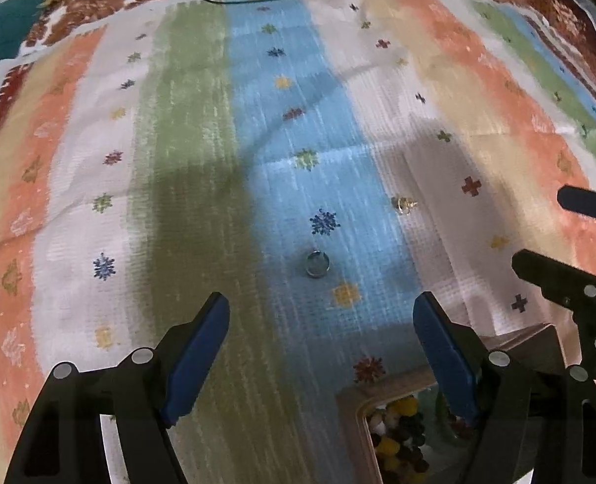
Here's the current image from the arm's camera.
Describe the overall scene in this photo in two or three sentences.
A cloth with wide stripes in white, green, blue, orange and cream, dotted with small colourful motifs, is spread out under a gripper. A small metallic ring and another small gold-coloured item lie on it. At the bottom right, partly behind the gripper, is an open container holding small yellow, dark and white pieces.
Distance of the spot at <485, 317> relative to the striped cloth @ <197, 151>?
0.285 metres
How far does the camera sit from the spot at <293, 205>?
0.239 metres
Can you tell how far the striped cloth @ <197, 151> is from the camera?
0.257 metres
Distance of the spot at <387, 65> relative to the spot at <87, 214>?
0.356 metres
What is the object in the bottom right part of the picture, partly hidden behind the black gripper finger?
It is an open container with small yellow, dark and white pieces inside.
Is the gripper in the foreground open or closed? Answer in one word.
Open
